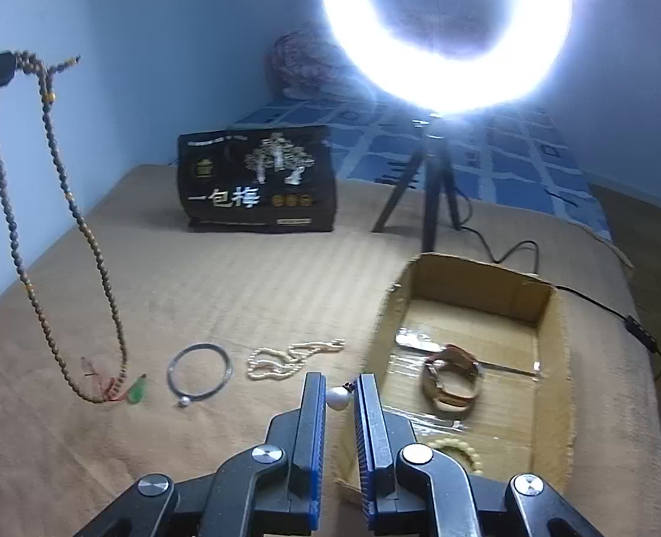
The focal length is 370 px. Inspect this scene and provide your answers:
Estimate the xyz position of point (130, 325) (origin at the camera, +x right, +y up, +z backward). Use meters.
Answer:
(-0.252, -0.069, -0.408)

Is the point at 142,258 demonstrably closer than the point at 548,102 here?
Yes

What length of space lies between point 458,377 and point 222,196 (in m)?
0.400

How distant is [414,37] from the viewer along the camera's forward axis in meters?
0.335

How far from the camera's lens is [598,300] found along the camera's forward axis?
409 millimetres

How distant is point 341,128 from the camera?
92.0 centimetres

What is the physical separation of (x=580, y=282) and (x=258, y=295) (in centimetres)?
44.6

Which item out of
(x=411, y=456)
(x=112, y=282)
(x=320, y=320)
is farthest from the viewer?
(x=112, y=282)

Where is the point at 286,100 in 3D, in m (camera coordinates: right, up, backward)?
(-0.156, 0.592, -1.191)

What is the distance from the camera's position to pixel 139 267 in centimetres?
49.6

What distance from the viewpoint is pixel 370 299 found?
16.99 inches

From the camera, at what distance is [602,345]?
1.149ft

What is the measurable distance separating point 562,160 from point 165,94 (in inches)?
40.82

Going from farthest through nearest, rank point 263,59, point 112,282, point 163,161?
1. point 263,59
2. point 163,161
3. point 112,282

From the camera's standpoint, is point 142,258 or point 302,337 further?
point 142,258

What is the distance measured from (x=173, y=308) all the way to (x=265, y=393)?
0.180m

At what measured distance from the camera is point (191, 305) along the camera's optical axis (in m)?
0.432

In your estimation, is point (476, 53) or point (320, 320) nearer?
point (476, 53)

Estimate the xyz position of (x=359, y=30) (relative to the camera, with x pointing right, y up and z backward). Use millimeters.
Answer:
(32, 270, -351)

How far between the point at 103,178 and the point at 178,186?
1.016 ft

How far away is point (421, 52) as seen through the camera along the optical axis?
341 millimetres

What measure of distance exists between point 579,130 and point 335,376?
168.3 centimetres

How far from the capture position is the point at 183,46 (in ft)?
2.507
